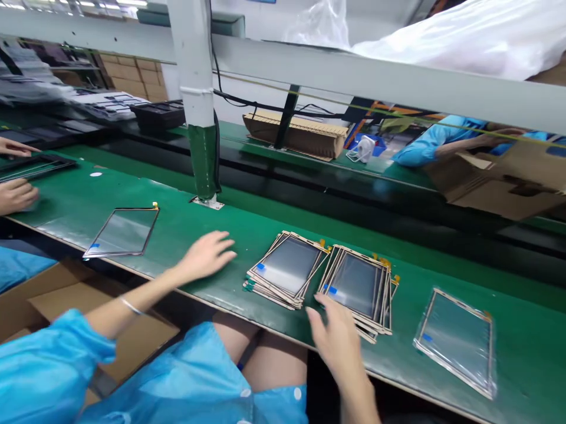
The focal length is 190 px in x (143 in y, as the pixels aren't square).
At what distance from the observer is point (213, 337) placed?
392 millimetres

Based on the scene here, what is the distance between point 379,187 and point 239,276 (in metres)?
0.99

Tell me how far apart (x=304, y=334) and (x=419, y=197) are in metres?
1.02

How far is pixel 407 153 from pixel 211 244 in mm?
1324

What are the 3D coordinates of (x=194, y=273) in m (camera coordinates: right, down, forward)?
(-0.161, 0.146, 0.314)

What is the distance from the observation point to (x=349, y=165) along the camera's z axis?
113.3 centimetres

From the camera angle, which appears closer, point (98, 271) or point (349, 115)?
point (349, 115)

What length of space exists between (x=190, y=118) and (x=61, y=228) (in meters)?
0.47

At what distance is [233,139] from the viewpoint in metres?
1.14

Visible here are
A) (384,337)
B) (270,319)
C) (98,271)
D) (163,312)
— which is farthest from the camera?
(163,312)

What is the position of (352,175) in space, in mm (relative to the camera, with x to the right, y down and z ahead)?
(399, -292, 1208)

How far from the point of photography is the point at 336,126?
3.533 ft

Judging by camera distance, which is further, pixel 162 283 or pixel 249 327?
pixel 249 327

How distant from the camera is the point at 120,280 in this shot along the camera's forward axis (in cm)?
71.0

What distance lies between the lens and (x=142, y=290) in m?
0.28

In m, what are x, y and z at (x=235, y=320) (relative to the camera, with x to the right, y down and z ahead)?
(-0.114, 0.341, 0.428)

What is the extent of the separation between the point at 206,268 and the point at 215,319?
9.02 inches

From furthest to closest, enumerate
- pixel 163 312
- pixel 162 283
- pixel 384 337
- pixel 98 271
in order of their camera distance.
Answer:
pixel 163 312
pixel 98 271
pixel 384 337
pixel 162 283

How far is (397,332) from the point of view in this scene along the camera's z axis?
16.52 inches

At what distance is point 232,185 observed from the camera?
1.68 meters

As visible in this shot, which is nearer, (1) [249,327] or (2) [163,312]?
(1) [249,327]

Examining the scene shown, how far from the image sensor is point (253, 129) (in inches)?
42.90

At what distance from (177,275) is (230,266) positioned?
0.477 ft
